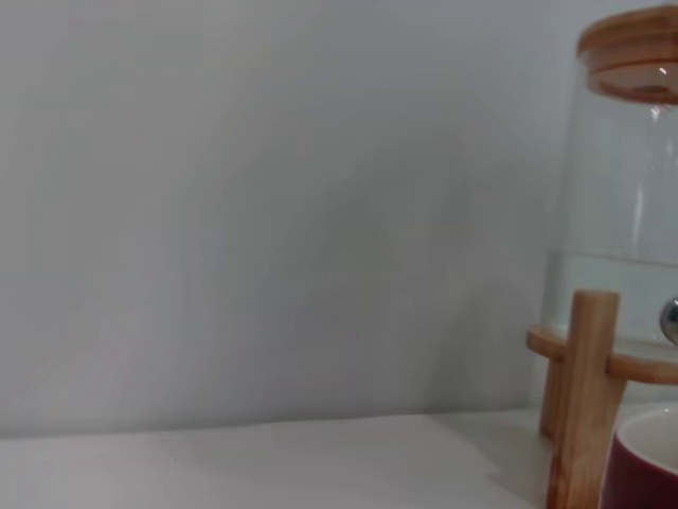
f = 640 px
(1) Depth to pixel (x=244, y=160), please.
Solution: Roughly 480 millimeters.
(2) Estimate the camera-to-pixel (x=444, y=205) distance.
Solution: It's roughly 559 millimeters from the lens.
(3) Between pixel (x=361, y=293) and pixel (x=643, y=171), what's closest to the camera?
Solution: Pixel (x=643, y=171) is closer to the camera.
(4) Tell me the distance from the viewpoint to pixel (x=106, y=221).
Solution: Roughly 449 millimeters from the viewpoint.
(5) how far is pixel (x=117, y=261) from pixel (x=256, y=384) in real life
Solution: My estimate is 144 millimeters.
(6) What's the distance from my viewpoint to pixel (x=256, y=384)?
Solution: Around 510 millimeters.
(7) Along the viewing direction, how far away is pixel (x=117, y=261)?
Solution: I'd say 455 millimeters.
